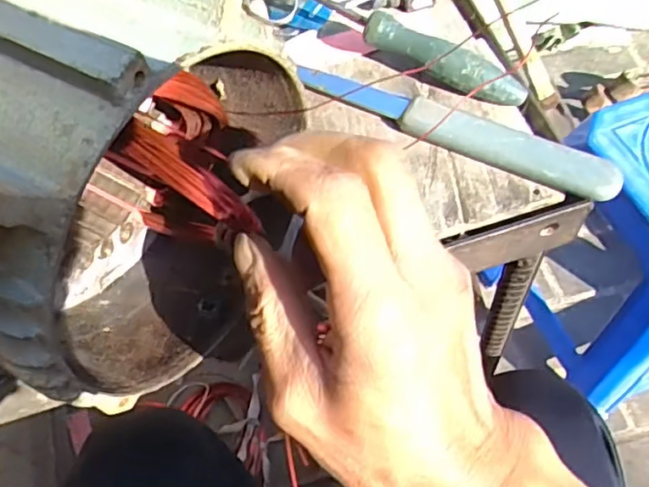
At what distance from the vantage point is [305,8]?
41.2 centimetres

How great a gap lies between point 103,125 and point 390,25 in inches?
9.14

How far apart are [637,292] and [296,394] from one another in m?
0.749

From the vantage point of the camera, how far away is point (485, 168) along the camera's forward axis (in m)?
0.342

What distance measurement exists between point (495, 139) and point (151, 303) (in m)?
0.204

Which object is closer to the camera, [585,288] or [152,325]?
[152,325]

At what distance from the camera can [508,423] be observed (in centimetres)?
23.1

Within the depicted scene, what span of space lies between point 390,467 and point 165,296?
162mm

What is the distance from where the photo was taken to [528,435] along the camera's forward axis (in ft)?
0.764

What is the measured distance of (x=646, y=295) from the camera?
0.798 m

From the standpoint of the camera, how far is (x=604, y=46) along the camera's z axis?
1.665m

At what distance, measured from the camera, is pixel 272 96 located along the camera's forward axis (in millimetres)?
278

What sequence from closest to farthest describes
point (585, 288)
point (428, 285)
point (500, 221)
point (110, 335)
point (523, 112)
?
1. point (428, 285)
2. point (110, 335)
3. point (500, 221)
4. point (523, 112)
5. point (585, 288)

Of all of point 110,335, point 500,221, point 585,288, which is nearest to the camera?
point 110,335

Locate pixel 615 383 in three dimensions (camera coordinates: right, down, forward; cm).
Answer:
(45.1, 21.8, 94.1)

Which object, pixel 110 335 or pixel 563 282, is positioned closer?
pixel 110 335

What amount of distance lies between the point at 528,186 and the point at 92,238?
0.231 m

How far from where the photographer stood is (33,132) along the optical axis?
184 millimetres

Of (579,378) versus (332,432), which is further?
(579,378)

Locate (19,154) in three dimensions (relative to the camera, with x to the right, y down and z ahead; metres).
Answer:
(-0.092, -0.027, 0.184)

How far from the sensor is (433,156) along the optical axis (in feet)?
1.142

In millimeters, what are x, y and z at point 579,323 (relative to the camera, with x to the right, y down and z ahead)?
(502, 158, 1193)

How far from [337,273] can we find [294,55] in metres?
0.245
